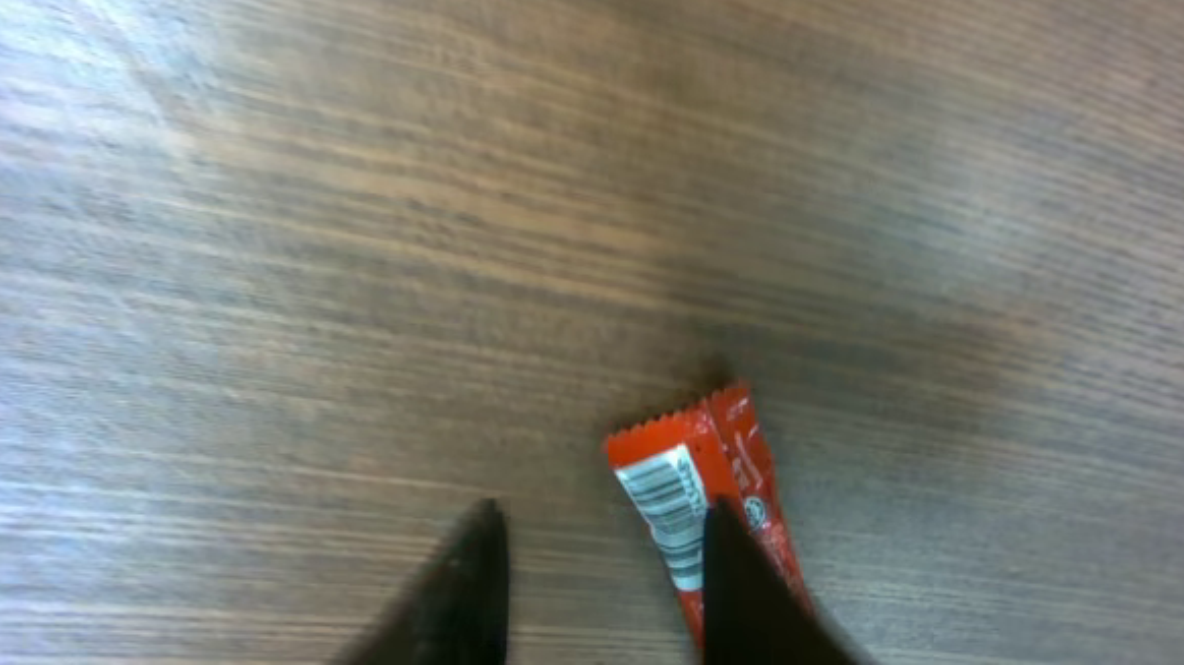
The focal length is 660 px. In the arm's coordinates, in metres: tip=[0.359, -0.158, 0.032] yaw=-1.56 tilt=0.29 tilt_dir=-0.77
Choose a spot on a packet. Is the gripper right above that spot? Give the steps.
Packet: at (692, 458)
Going straight down, the gripper lands at: (560, 408)
Error right in the picture ≈ 0.026 m
Error up in the picture ≈ -0.009 m
Picture right, in the arm's axes = (cos(yaw), sin(yaw)) = (cos(-1.56), sin(-1.56)) = (0.011, -1.000)
Picture up, in the arm's axes = (-sin(yaw), cos(yaw)) = (1.000, 0.011)
Move = error right × picture right + error up × picture up = 0.026 × (0.011, -1.000) + (-0.009) × (1.000, 0.011) = (-0.009, -0.026) m
New position = tip + move = (0.359, -0.158) + (-0.009, -0.026) = (0.350, -0.184) m
Distance to move = √((-0.009)² + (-0.026)²) = 0.028 m
Lined up (within 0.02 m)? 0.028 ≥ 0.02, so no
